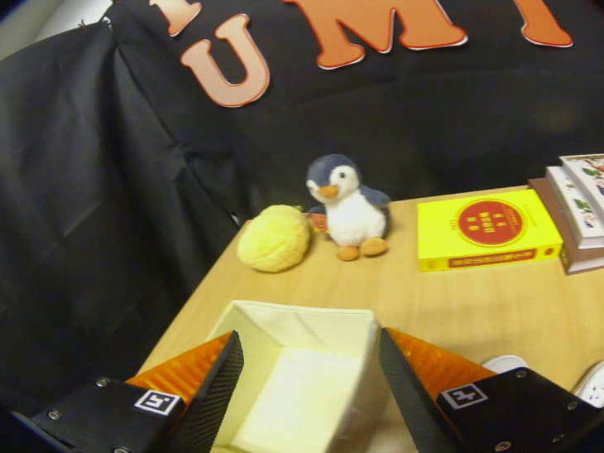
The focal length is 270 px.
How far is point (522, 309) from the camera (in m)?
0.287
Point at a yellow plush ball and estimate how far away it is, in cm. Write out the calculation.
Position in the image: (274, 239)
Endpoints: (241, 230), (309, 246)
Size in pixels = √((309 - 241)² + (246 - 230)²) = 70 px
Actual size ≈ 15.1 cm
Distance = focal length · actual size / size in pixels = 270 · 15.1 / 70 = 58.2 cm
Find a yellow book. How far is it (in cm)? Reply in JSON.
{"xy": [483, 230], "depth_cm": 40.8}
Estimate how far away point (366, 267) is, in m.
0.504
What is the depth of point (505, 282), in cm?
34.0
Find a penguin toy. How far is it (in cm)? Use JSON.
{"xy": [347, 206], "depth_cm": 50.6}
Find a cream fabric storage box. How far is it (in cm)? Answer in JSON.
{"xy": [298, 315], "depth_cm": 28.7}
